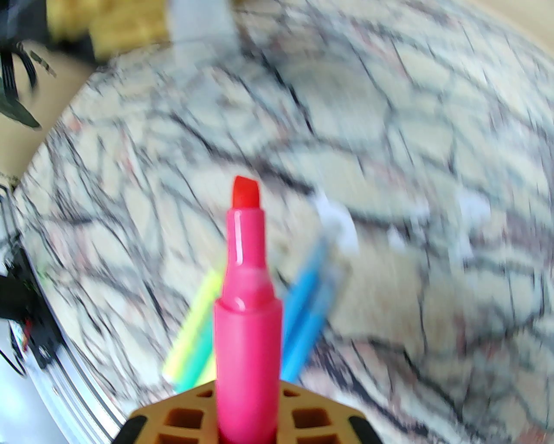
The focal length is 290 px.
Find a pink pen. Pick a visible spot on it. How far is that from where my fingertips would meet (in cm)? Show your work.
Where the fingertips would meet: at (256, 369), depth ≈ 9.0 cm
Pink pen: at (247, 312), depth ≈ 5.1 cm
Forward = object depth - fingertip depth = 5.1 - 9.0 = -3.9 cm
Right of the fingertips ≈ -0.3 cm
Down from the fingertips ≈ -3.3 cm
Distance = √(forward² + right² + down²) = √((-3.9)² + (-0.3)² + (-3.3)²) = 5.1 cm
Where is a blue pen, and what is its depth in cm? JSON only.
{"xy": [306, 335], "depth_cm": 17.8}
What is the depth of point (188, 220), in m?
0.249
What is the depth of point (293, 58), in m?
0.271
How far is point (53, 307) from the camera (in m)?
0.282
